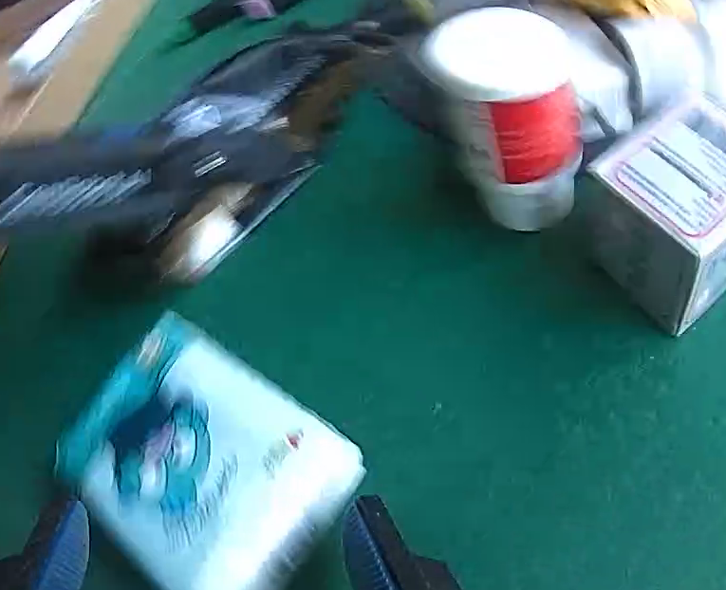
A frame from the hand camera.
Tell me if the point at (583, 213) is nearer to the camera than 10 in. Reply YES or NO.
YES.
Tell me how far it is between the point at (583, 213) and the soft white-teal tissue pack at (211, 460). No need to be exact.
Best guess: 5 in.
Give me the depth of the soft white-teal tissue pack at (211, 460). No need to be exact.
6 in from the camera.
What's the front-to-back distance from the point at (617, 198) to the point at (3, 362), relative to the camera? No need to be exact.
By about 3 in.
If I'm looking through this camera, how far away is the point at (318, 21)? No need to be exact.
It's roughly 11 in from the lens.
